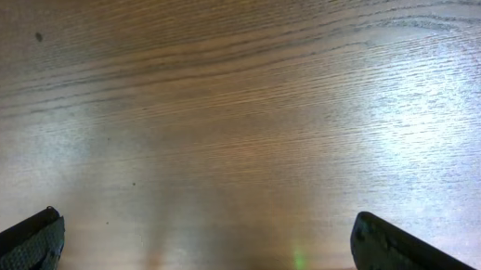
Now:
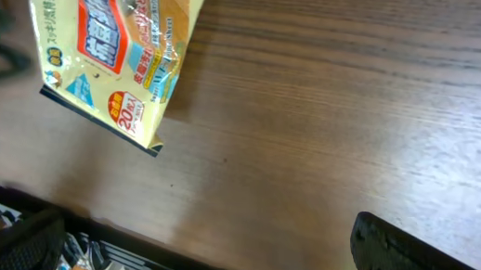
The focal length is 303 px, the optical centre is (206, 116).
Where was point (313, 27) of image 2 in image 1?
[136, 60]
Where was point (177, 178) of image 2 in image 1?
[110, 214]
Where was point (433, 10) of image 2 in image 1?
[202, 25]
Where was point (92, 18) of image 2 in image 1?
moved
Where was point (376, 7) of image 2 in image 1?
[167, 34]
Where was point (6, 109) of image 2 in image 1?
out of view
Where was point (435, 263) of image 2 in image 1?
on the gripper
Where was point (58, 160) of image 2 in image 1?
hidden
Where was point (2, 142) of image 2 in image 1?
out of view
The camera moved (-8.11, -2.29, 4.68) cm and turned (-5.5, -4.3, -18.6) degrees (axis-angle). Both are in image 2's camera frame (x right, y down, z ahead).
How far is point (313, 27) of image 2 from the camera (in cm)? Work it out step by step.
In image 1: (136, 60)
Lens distortion: small
With the camera's turn undone = (136, 60) rotated by (5.5, 4.3, 18.6) degrees = (184, 14)
Parallax in x = 184 - 313 = -129 px
Pixels from centre = 184 - 206 = -22 px
Depth = (focal length · move right - pixels from centre · move ahead) / parallax = (303 · (-8.11) - (-22) · 4.68) / (-129) = (-2457.33 - (-102.96)) / (-129) = -2354.37 / (-129) = 18.3 cm
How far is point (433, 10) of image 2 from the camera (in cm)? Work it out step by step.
In image 1: (202, 25)
Lens distortion: small
With the camera's turn undone = (202, 25) rotated by (5.5, 4.3, 18.6) degrees = (260, 0)
Parallax in x = 260 - 433 = -173 px
Pixels from centre = 260 - 206 = 54 px
Depth = (focal length · move right - pixels from centre · move ahead) / parallax = (303 · (-8.11) - 54 · 4.68) / (-173) = (-2457.33 - 252.72) / (-173) = -2710.05 / (-173) = 15.7 cm
